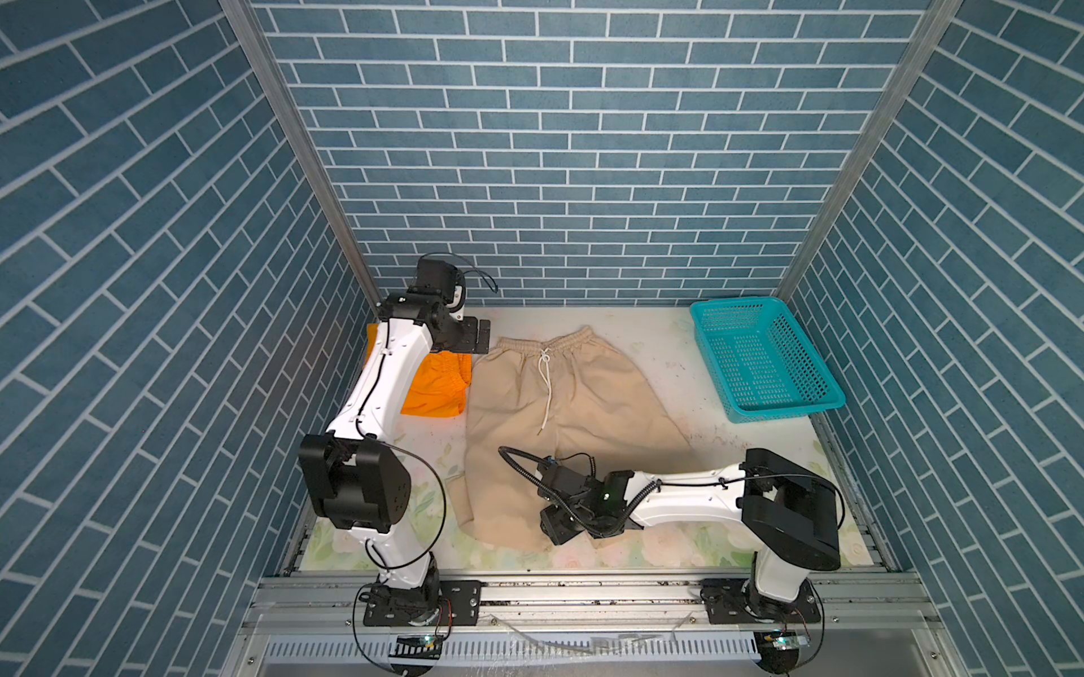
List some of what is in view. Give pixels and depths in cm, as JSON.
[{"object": "teal plastic basket", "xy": [761, 369], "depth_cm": 110.7}, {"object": "aluminium base rail", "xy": [895, 602], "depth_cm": 76.6}, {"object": "white vented cable duct", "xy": [489, 650], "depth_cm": 71.0}]
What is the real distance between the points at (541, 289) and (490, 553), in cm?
72.2
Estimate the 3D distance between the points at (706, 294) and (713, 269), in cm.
9.9
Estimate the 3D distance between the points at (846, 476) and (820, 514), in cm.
62.0
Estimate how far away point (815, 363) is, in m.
0.997
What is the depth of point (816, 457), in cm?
95.5
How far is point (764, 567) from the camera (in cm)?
58.2
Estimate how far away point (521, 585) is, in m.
0.788
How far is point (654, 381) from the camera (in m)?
1.081
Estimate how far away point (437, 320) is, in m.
0.607
